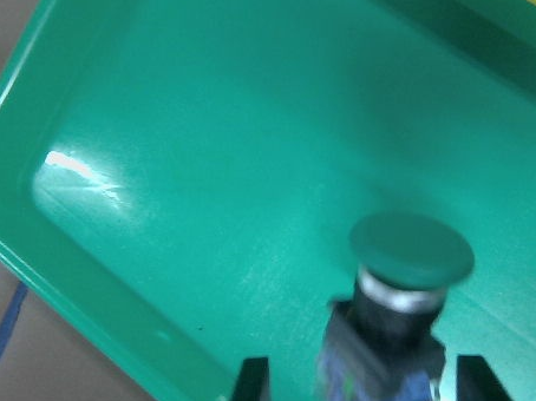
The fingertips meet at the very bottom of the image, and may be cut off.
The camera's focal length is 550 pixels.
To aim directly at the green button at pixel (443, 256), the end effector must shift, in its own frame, up.
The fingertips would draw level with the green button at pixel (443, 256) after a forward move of 7 cm.
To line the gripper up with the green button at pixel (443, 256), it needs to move 4 cm to the right.
